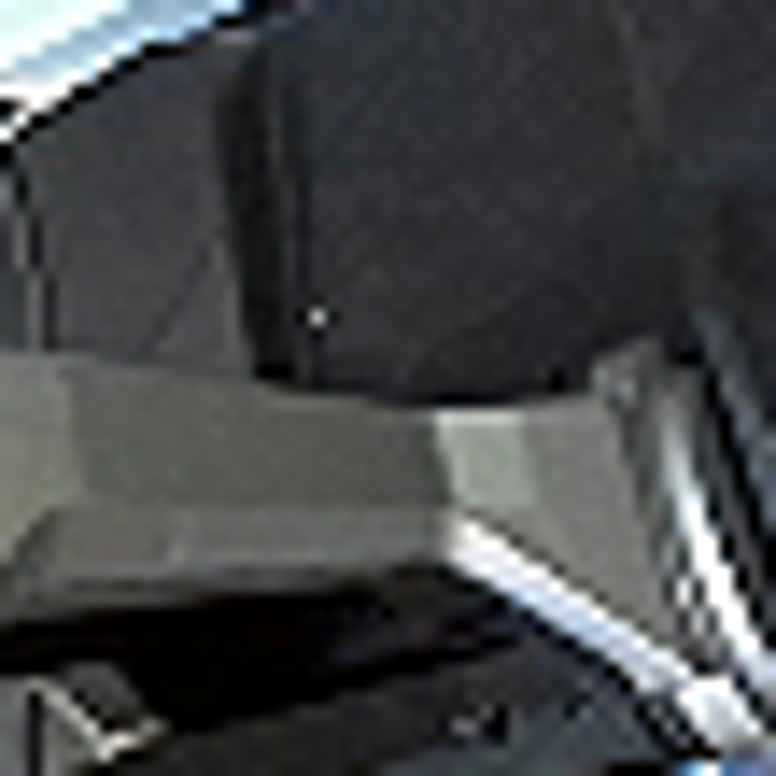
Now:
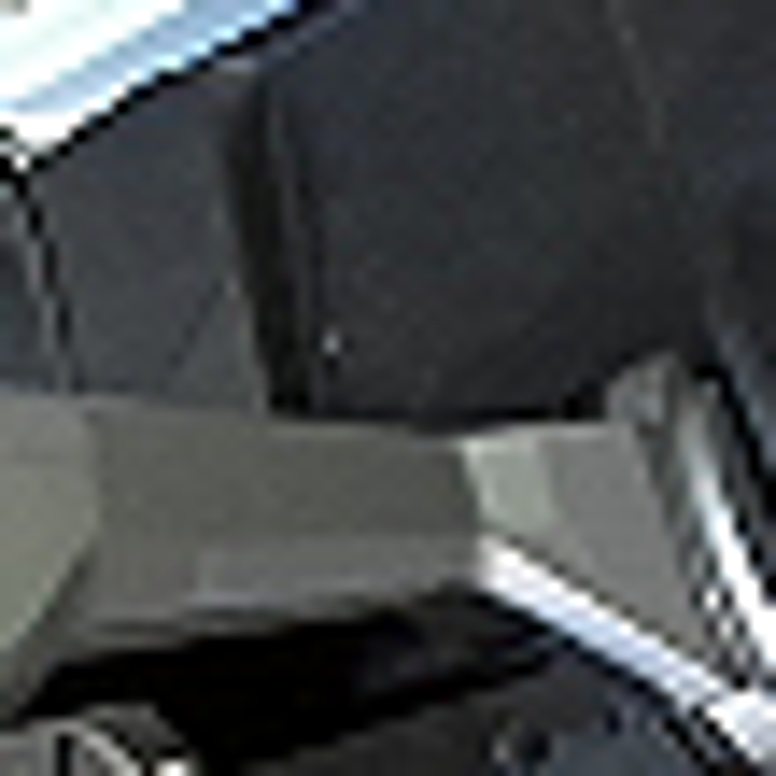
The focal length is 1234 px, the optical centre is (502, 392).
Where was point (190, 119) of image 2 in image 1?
[185, 90]
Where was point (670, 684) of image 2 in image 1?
[637, 670]
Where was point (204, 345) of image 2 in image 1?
[190, 314]
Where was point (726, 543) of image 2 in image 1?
[698, 531]
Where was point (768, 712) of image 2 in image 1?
[732, 700]
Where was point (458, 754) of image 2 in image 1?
[418, 728]
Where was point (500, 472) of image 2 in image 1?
[473, 447]
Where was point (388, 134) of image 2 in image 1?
[382, 110]
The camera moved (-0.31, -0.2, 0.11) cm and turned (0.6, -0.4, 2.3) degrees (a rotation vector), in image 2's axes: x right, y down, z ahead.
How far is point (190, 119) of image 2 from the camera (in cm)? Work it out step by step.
Match in image 1: (185, 90)
Lens distortion: small
With the camera's turn undone = (185, 90) rotated by (-0.6, 0.4, -2.3) degrees = (183, 117)
Parallax in x = 183 - 190 = -7 px, too small to triangulate
Depth by eye ≈ 55.8 cm
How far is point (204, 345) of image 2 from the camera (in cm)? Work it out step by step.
Match in image 1: (190, 314)
Lens distortion: small
With the camera's turn undone = (190, 314) rotated by (-0.6, 0.4, -2.3) degrees = (197, 339)
Parallax in x = 197 - 204 = -7 px, too small to triangulate
Depth by eye ≈ 52.5 cm
